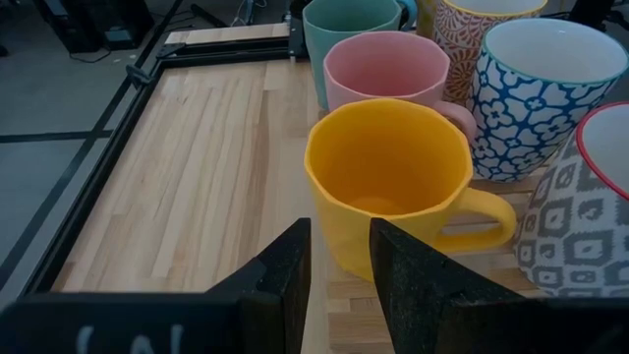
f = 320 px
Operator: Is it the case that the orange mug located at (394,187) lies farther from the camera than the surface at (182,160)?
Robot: No.
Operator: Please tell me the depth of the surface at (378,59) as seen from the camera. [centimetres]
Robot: 25.7 cm.
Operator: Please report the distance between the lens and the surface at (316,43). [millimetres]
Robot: 282 mm.
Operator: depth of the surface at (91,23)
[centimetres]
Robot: 322.3 cm.
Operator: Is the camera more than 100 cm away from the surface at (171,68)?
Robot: No.
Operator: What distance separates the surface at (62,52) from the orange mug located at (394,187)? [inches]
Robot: 168.9 in.
